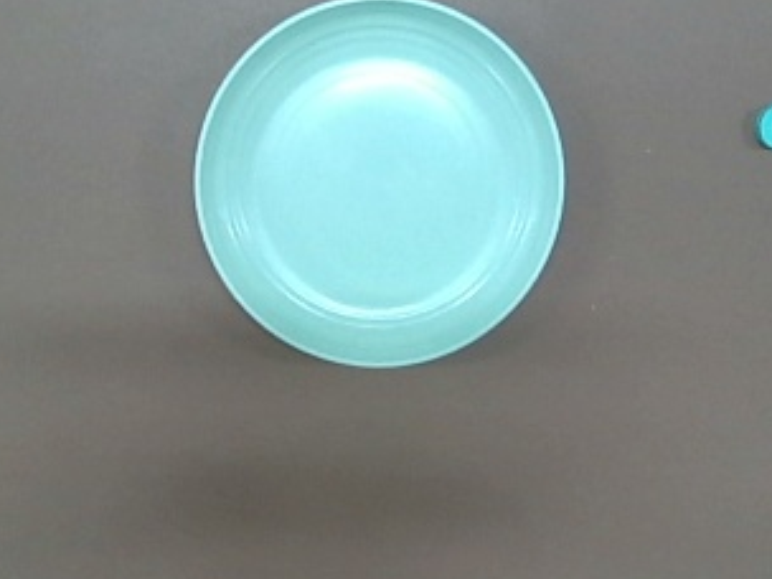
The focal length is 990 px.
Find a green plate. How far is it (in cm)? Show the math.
Position in the image: (382, 184)
Edges: (194, 181), (565, 181)
Apparent size = 565 - 194 = 371 px
True size ≈ 19.8 cm
Depth = focal length × true size / apparent size = 990 × 19.8 / 371 = 52.8 cm
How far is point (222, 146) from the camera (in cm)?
52.4
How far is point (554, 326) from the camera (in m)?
0.575
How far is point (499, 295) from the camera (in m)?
0.547
